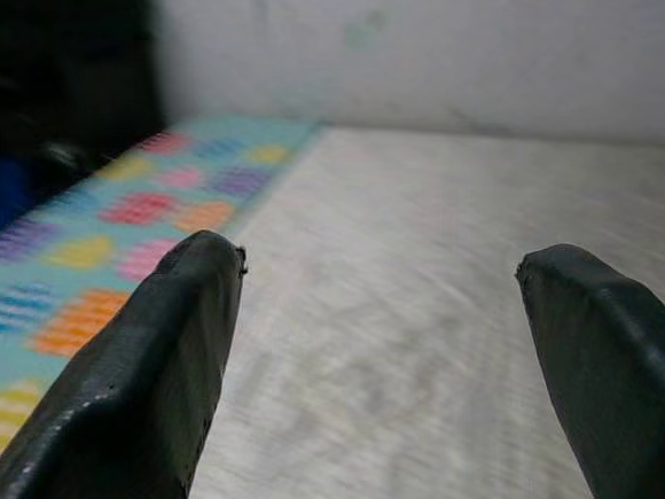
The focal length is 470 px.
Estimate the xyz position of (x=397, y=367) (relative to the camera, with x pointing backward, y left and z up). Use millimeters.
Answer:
(-615, -85, -154)

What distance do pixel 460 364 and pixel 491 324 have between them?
0.314 feet

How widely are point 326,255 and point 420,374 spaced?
30.9 cm

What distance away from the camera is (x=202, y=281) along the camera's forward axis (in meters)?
0.079

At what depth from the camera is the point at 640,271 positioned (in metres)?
0.765

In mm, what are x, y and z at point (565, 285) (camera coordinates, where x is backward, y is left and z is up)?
(-84, -42, -6)

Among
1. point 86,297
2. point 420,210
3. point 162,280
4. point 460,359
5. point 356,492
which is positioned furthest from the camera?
point 420,210

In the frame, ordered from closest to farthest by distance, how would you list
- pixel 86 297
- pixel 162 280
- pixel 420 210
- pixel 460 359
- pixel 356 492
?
pixel 162 280 → pixel 356 492 → pixel 460 359 → pixel 86 297 → pixel 420 210

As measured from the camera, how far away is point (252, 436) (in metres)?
0.543

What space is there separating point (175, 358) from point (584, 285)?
0.218 feet

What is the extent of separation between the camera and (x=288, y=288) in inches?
30.27

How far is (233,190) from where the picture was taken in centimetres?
106.6

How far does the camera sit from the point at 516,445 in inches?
20.21

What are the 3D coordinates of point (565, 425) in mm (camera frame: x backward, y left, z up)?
(-87, -44, -33)

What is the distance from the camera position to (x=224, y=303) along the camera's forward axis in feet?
0.294

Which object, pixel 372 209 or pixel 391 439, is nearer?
pixel 391 439

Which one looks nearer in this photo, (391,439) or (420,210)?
(391,439)

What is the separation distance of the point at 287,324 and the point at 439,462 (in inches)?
11.46

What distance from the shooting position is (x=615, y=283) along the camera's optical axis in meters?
0.076

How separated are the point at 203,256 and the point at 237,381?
561 mm

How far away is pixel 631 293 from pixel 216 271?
0.070 m

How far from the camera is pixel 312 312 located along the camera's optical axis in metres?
0.717

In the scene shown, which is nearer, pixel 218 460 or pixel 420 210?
pixel 218 460
